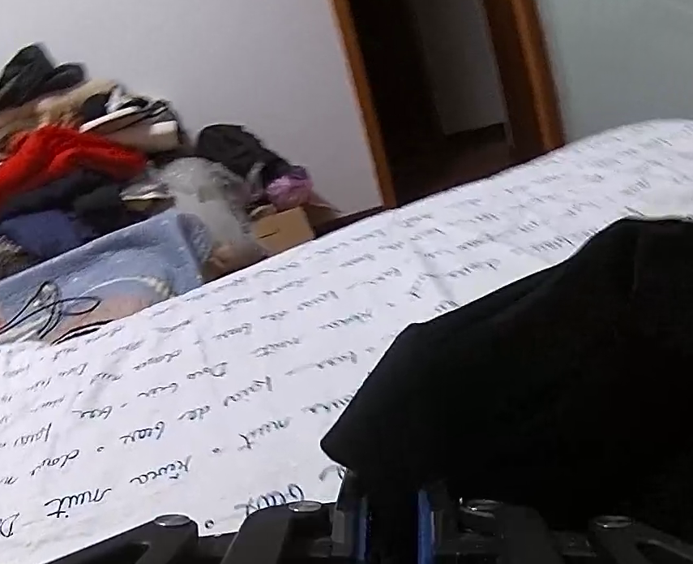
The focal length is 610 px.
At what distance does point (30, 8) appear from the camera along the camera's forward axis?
7.397 ft

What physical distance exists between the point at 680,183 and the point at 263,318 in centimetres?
41.5

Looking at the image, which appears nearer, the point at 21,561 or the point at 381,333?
the point at 21,561

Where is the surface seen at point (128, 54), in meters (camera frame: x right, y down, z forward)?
(-0.968, -1.009, 2.436)

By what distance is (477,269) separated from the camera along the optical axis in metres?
0.478

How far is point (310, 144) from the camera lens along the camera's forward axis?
9.073ft

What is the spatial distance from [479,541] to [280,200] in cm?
241.4

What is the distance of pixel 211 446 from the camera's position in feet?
1.138

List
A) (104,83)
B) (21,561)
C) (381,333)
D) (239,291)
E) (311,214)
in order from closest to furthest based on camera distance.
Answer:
(21,561), (381,333), (239,291), (104,83), (311,214)

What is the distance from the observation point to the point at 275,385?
1.316ft

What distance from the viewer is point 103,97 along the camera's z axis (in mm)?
2150

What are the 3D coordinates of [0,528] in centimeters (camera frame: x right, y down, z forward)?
(-22.3, 14.9, 31.6)

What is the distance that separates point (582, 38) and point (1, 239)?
1946mm

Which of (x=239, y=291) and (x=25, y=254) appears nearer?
(x=239, y=291)

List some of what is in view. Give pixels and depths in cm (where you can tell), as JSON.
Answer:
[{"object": "open wooden doorway", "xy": [421, 3]}, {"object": "black pants", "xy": [681, 376]}, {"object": "red garment", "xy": [49, 165], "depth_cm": 187.0}]

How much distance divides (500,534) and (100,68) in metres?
2.763

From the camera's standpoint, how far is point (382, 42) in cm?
291.1

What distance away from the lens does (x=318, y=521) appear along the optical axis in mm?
104
